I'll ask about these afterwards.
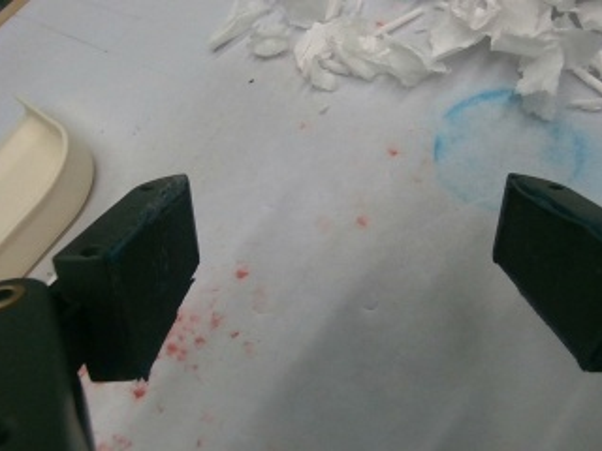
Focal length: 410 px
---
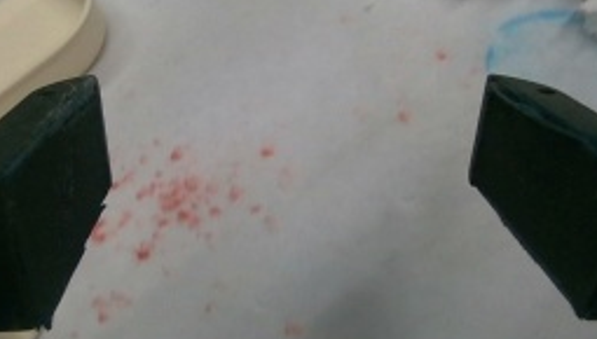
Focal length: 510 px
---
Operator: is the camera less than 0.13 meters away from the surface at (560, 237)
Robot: yes
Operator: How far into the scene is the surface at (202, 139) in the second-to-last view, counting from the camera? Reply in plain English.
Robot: Somewhere near 0.183 meters.
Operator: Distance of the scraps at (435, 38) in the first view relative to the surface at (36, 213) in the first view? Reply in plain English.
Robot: It comes to 0.174 meters.
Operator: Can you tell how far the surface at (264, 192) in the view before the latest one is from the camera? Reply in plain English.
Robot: Roughly 0.156 meters.
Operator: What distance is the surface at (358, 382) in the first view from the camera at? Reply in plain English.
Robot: Roughly 0.112 meters.
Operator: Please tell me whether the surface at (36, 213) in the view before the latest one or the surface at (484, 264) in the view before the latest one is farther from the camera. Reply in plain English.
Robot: The surface at (36, 213) in the view before the latest one is farther.
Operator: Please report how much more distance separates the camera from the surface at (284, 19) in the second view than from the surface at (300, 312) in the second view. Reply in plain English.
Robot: By about 0.063 meters.
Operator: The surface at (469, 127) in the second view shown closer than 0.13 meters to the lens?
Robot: no
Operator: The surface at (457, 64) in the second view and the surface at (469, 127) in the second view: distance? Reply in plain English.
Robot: They're about 0.027 meters apart.
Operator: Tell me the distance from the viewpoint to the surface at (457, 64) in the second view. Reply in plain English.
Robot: Maybe 0.171 meters.
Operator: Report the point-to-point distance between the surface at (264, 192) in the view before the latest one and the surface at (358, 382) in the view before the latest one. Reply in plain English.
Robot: 0.077 meters or so.
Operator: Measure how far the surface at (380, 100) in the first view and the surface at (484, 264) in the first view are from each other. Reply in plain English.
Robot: Estimated: 0.076 meters.
